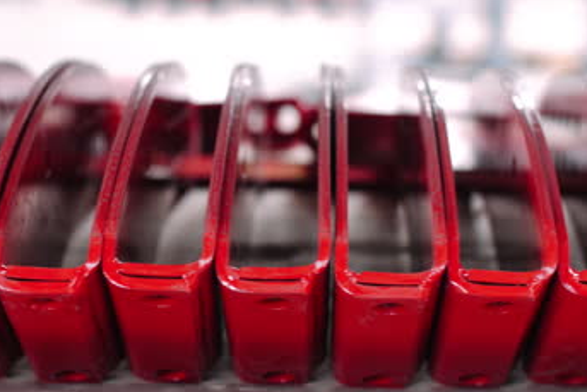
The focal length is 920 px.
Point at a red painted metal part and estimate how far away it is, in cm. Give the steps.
Pixel: (57, 226)
Opposite edges: (53, 380), (67, 62)
Size in the image = sqrt((67 - 53)^2 + (380 - 62)^2) = 318 px
Real size: about 22.0 cm
Depth = focal length * real size / size in the image = 920 * 22.0 / 318 = 63.6 cm
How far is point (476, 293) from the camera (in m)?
0.562
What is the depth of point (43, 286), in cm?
57.4
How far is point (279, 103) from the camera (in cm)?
75.6
